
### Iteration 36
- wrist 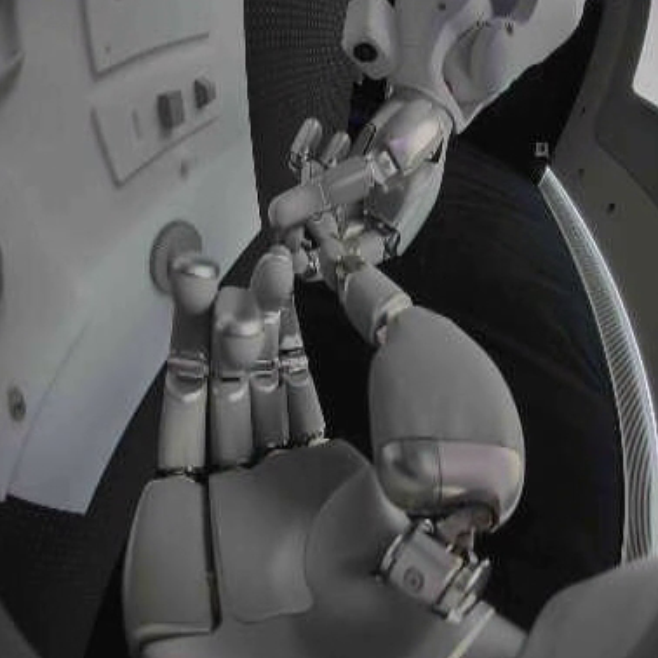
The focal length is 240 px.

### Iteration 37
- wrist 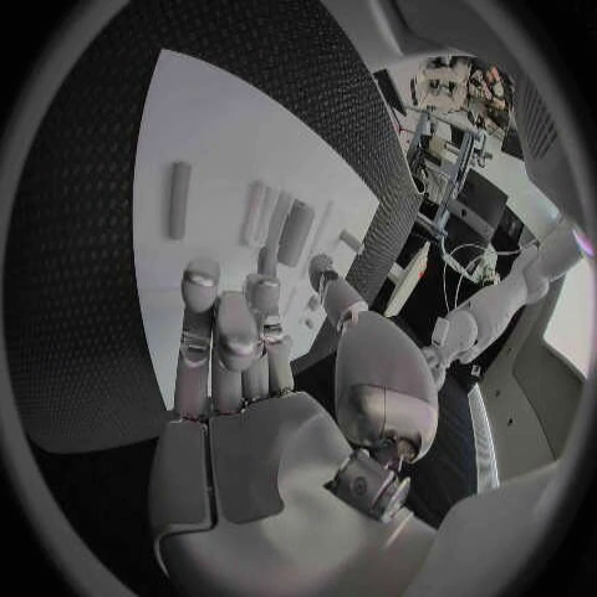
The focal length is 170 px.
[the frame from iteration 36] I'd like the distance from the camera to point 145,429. 22.5 cm
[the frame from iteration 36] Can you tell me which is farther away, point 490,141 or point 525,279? point 490,141
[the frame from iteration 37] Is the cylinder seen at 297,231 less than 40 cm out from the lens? yes
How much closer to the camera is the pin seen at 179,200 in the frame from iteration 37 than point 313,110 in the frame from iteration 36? 25.3 cm
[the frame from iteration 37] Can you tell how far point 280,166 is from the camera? 15.3 cm
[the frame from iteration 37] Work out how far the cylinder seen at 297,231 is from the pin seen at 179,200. 12.0 cm
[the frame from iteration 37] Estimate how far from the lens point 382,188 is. 29.7 cm
